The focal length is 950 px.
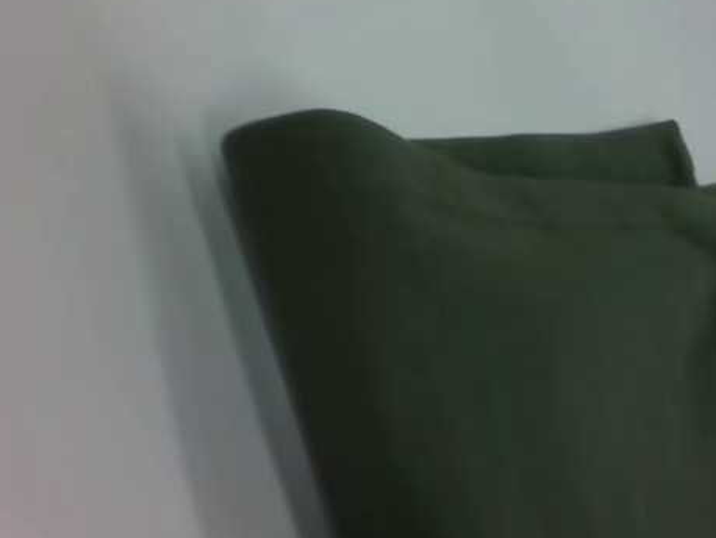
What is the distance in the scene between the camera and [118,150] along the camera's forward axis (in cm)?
19.4

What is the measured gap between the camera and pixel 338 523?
205 millimetres

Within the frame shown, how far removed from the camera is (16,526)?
0.511 feet

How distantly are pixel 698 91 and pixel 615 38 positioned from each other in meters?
0.057

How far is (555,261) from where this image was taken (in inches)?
10.48

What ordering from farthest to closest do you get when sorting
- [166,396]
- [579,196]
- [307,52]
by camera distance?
1. [579,196]
2. [307,52]
3. [166,396]

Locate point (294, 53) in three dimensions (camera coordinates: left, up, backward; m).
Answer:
(0.016, 0.055, -0.241)

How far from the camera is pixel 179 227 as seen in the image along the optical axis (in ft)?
0.648

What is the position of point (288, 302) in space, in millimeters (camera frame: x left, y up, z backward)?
(15, -7, -206)

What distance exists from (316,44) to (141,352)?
0.345 ft

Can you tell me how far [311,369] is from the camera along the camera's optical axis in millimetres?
204

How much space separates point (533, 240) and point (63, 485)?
0.490ft

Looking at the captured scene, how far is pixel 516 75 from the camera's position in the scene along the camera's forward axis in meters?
0.311

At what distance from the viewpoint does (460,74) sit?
11.37 inches

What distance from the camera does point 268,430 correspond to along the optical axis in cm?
19.5

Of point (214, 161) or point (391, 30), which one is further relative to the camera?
point (391, 30)

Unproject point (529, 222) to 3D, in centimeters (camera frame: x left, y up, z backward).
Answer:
(-4.9, 1.3, -27.1)

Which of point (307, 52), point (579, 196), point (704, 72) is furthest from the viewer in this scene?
point (704, 72)

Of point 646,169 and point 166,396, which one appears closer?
point 166,396

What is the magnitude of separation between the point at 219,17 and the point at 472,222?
8.2cm

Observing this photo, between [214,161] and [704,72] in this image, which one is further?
[704,72]

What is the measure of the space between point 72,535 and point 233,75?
0.365 feet

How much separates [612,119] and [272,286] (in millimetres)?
185
